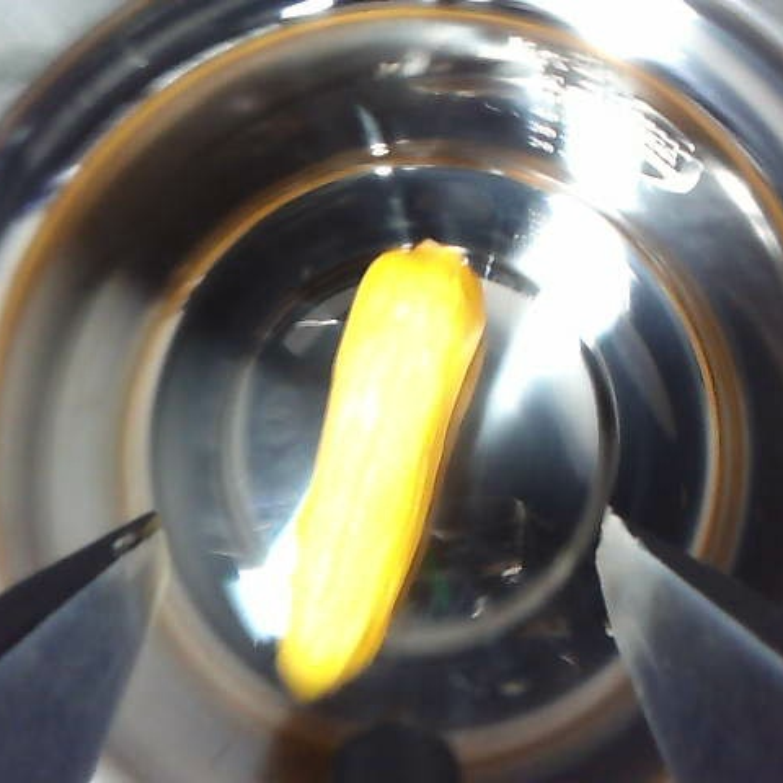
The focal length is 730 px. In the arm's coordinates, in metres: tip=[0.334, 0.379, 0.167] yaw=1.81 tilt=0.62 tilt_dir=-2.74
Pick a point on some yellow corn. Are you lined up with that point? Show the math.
Yellow corn: at (379, 465)
Where the gripper would land if it went straight down: (408, 543)
Gap right in the image ≈ -0.007 m
Gap up in the image ≈ 0.020 m
Image right, in the arm's axes = (cos(yaw), sin(yaw)) = (cos(1.81), sin(1.81)) = (-0.237, 0.972)
Image up, in the arm's axes = (-sin(yaw), cos(yaw)) = (-0.972, -0.237)
Move = gap right · image right + gap up · image up = -0.007 · (-0.237, 0.972) + 0.020 · (-0.972, -0.237) = (-0.018, -0.012) m
Goal = tip + move = (0.334, 0.379) + (-0.018, -0.012) = (0.316, 0.367) m
Distance to move = √((-0.018)² + (-0.012)²) = 0.022 m
Lined up (within 0.02 m)? 0.022 ≥ 0.02, so no
